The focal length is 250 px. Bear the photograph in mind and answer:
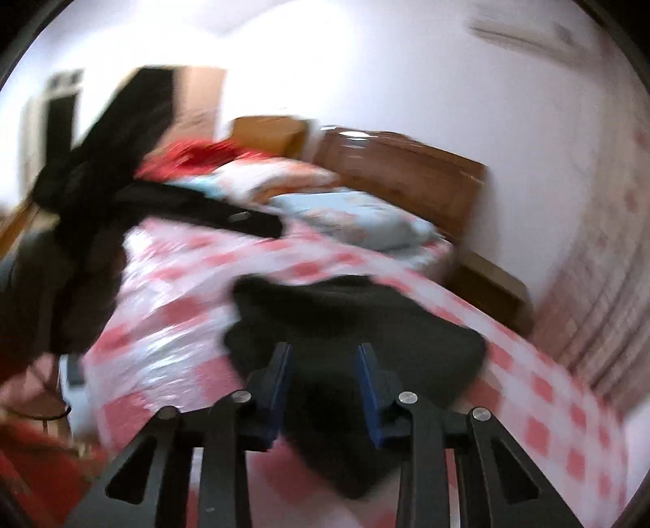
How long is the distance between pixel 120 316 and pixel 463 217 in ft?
5.733

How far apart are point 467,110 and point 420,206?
84.9 cm

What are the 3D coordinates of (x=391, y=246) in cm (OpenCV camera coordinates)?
(31.8, -16.3, 111.7)

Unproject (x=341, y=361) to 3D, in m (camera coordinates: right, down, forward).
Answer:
(0.017, 0.073, 0.218)

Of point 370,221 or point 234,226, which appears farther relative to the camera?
point 370,221

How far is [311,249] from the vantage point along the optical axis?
0.490 m

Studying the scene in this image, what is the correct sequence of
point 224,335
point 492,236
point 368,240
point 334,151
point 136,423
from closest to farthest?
point 136,423 → point 224,335 → point 368,240 → point 492,236 → point 334,151

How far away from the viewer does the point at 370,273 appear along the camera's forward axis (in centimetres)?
45.4

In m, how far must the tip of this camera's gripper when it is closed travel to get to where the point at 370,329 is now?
0.142

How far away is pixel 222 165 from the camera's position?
7.133 ft

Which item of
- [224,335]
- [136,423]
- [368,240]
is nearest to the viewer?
[136,423]

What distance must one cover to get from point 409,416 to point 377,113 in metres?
2.221

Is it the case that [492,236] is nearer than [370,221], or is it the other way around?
[370,221]

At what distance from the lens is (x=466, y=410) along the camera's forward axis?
0.728ft

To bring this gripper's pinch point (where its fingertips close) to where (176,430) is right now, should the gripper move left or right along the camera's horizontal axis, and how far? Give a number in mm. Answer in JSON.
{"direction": "left", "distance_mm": 47}

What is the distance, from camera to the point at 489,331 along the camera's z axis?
0.361 m

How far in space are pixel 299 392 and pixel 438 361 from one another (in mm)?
144

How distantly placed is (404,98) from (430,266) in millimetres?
1422

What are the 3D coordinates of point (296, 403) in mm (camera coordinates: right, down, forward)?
(-22, 101, 187)

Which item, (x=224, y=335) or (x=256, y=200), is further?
(x=256, y=200)

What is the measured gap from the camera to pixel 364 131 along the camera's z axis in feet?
5.913

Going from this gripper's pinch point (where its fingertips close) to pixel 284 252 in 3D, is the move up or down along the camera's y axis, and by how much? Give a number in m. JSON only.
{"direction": "up", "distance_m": 0.090}

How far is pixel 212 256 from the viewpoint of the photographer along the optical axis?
1.328 feet

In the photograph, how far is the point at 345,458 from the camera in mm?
157

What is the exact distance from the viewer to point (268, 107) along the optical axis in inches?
99.79

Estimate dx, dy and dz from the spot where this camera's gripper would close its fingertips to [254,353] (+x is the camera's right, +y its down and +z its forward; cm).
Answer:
(-6.6, 3.2, 9.5)

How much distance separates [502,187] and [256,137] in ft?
8.670
